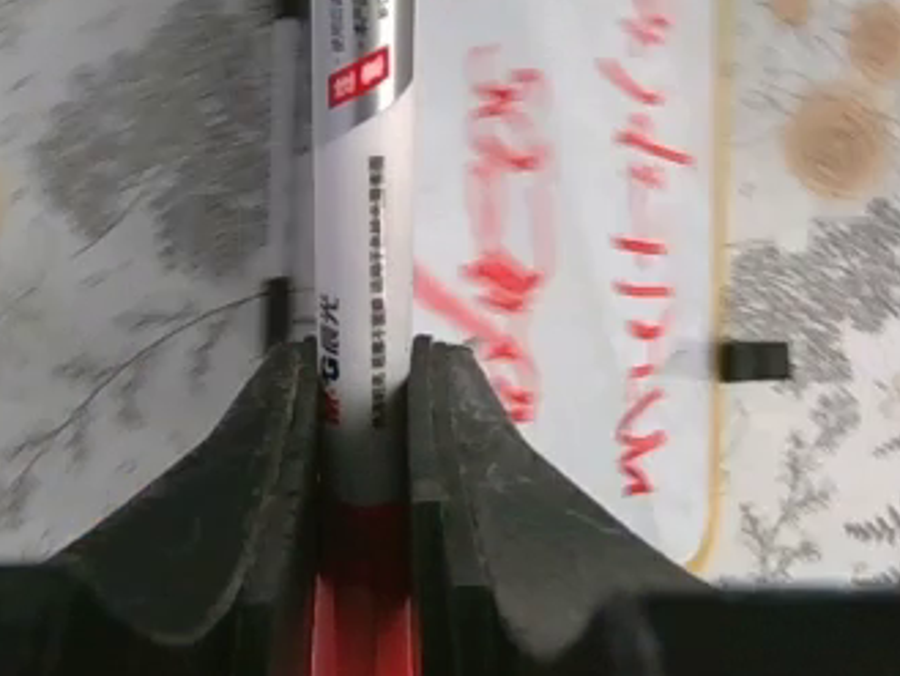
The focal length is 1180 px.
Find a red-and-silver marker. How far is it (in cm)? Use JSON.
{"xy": [362, 113], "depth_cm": 12.6}
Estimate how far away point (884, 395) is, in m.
0.43
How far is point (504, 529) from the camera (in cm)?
8.4
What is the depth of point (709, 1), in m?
0.39
